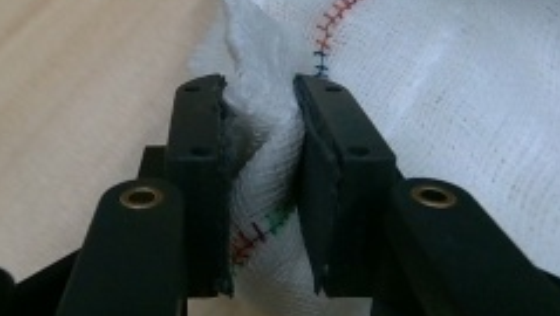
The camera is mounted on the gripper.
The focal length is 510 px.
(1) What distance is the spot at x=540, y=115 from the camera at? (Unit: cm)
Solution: 11.6
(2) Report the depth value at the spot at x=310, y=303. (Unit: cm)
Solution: 9.6
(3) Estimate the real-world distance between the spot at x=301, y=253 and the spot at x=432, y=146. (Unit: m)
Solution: 0.037
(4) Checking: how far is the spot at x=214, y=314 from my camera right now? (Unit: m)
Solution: 0.109
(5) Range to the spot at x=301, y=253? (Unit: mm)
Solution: 98
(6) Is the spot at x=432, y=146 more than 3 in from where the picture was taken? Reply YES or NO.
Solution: YES.
